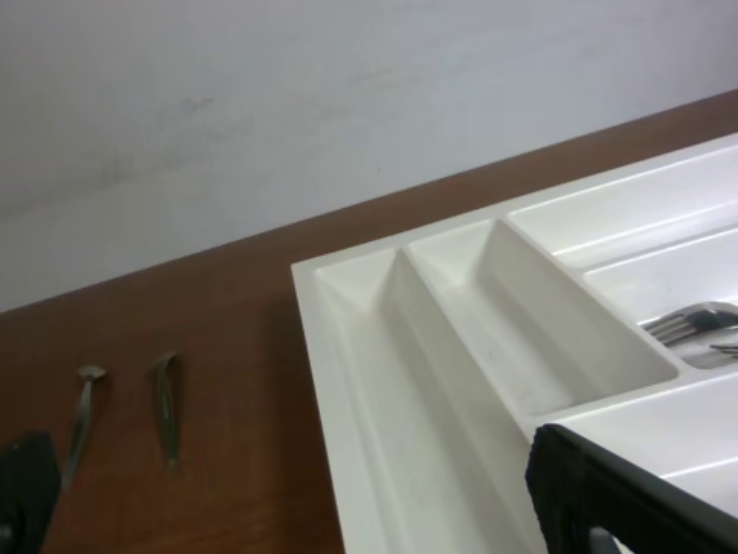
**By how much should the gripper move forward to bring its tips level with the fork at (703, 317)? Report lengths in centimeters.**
The along-axis distance from the fingertips to the fork at (703, 317) works out to 20.0 cm.

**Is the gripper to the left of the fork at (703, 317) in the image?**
yes

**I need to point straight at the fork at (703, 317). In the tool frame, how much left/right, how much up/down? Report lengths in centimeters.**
To center the fork at (703, 317) on the tool axis, the gripper moves 25.8 cm right and 8.8 cm down.

